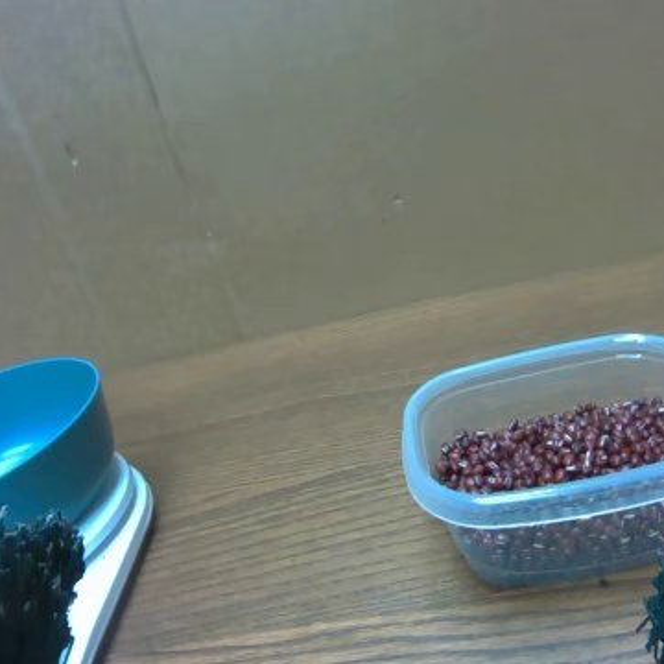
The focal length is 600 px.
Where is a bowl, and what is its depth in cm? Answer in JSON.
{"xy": [589, 526], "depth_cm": 26.1}
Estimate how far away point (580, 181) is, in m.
0.578
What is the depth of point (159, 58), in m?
0.528
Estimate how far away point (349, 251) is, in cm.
60.9
